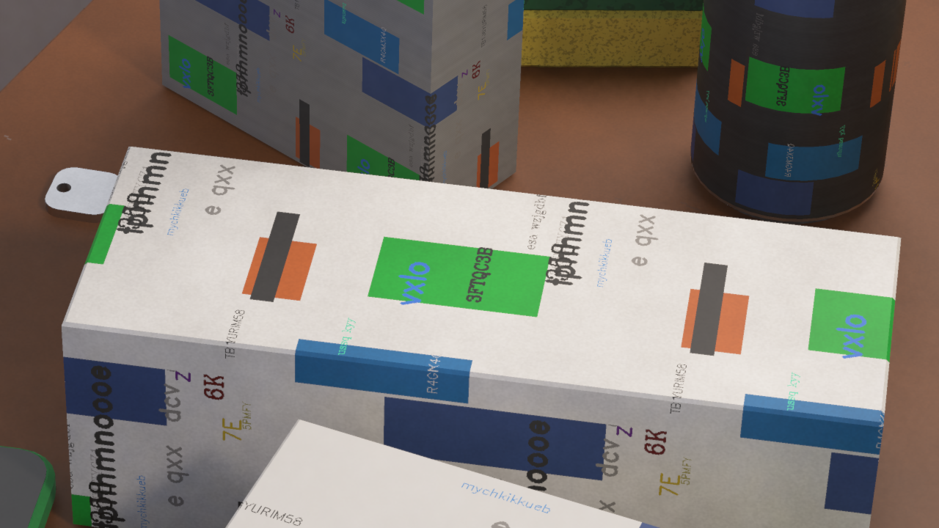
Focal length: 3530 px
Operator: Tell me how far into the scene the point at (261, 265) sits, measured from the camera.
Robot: about 0.83 m
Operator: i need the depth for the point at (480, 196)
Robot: about 0.85 m
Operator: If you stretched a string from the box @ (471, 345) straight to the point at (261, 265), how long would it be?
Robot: about 0.06 m
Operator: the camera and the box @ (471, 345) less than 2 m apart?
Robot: yes
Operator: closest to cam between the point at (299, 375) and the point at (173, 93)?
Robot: the point at (299, 375)
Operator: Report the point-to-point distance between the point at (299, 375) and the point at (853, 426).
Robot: about 0.13 m
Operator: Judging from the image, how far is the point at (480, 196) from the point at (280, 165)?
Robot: about 0.05 m
